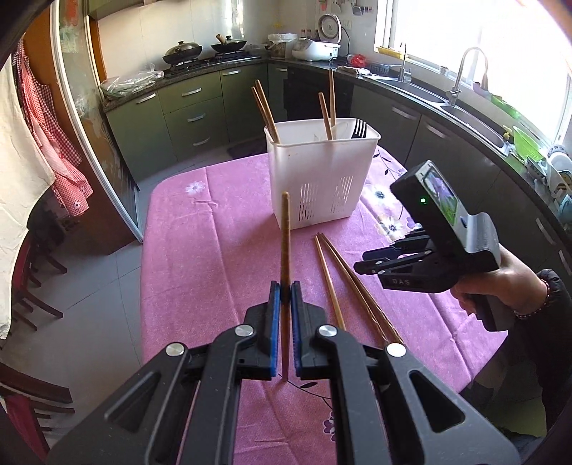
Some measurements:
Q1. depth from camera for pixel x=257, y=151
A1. about 1761 millimetres

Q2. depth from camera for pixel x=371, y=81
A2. about 812 millimetres

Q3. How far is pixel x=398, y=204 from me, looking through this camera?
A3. about 390 millimetres

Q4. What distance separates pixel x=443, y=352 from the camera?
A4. about 216 millimetres

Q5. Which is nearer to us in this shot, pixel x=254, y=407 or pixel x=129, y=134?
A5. pixel x=254, y=407

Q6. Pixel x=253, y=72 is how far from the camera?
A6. about 1347 millimetres

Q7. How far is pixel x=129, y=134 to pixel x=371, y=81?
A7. about 1557 millimetres

